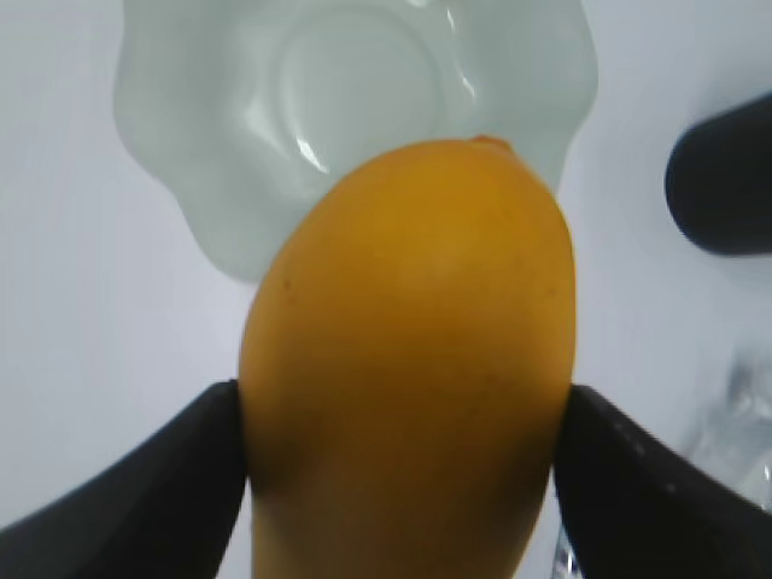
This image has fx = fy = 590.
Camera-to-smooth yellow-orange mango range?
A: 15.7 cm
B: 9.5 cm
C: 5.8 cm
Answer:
B
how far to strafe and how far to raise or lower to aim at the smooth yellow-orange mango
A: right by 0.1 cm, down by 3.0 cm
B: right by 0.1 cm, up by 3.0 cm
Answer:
B
